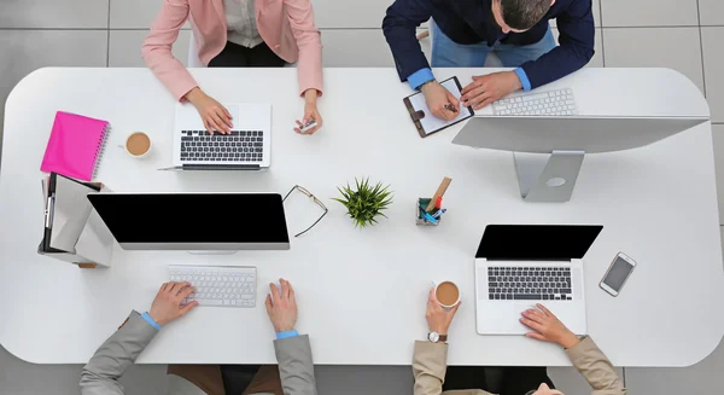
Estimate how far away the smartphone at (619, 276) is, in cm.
165.6
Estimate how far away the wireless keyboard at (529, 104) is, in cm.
178.7
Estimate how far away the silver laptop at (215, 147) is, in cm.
172.0
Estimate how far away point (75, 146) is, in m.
1.711
